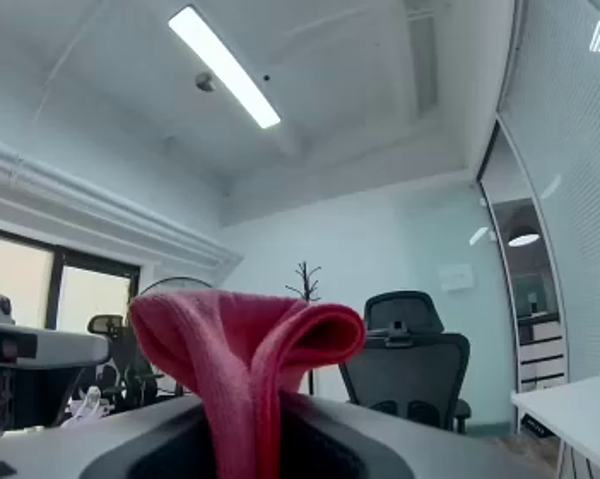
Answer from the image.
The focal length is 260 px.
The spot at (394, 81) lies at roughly 257.5 centimeters from the camera.
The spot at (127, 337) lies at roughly 170.9 centimeters from the camera.
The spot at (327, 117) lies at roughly 306.9 centimeters from the camera.
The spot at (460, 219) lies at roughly 235.9 centimeters from the camera.
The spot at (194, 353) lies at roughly 7.8 centimeters from the camera.
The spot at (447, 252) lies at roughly 231.8 centimeters from the camera.
